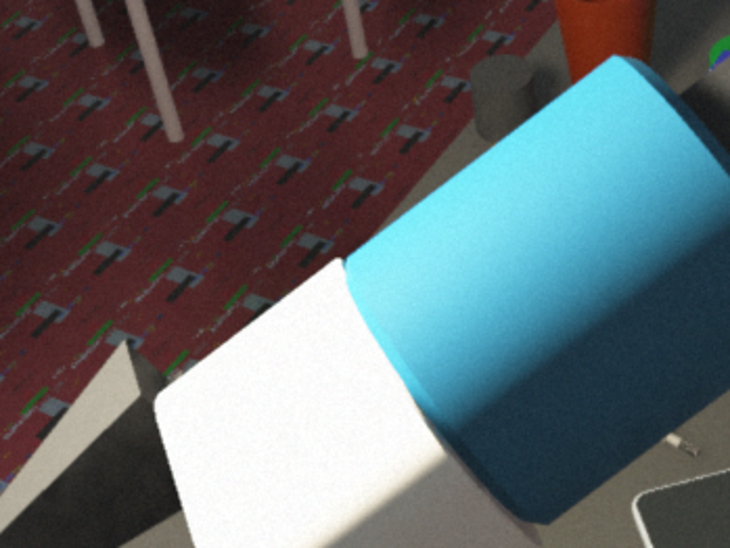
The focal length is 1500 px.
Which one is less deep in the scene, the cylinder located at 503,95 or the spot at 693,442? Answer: the spot at 693,442
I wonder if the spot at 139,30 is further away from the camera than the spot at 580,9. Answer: yes
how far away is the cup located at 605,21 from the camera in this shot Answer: about 39.3 inches
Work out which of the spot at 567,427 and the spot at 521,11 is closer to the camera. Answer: the spot at 567,427
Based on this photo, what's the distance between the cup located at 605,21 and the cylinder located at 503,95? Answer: about 3.5 inches
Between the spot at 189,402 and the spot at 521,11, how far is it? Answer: about 100.8 inches
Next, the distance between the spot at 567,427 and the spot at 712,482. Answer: about 21.7 inches
